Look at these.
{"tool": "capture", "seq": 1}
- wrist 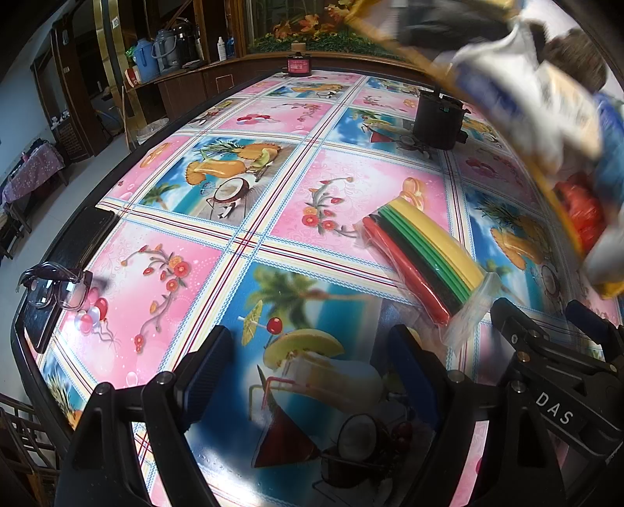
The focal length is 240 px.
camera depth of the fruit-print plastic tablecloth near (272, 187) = 18.8 centimetres.
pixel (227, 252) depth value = 15.2 centimetres.
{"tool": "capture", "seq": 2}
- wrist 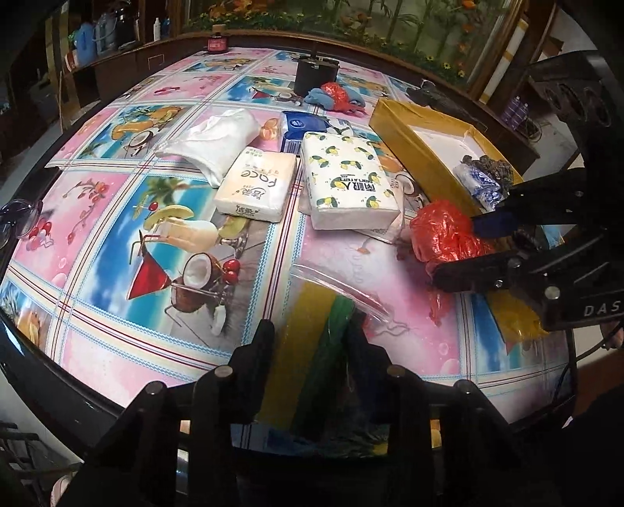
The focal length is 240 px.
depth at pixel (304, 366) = 10.3 centimetres.
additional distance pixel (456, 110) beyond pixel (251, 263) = 24.1 centimetres.
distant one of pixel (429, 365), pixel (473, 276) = Pixel (429, 365).
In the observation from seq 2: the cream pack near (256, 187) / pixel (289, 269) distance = 6.0 centimetres.
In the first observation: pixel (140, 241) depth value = 15.9 centimetres.
